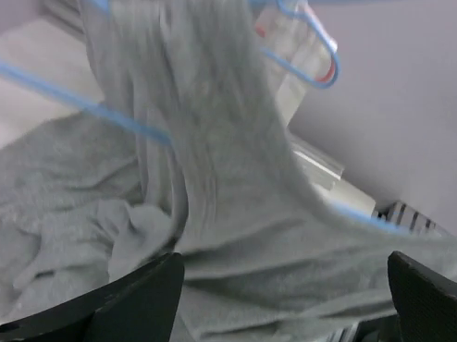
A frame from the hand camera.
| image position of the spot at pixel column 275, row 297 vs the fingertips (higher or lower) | lower |
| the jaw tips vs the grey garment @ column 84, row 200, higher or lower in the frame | lower |
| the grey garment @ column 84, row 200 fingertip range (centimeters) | 44.5 |
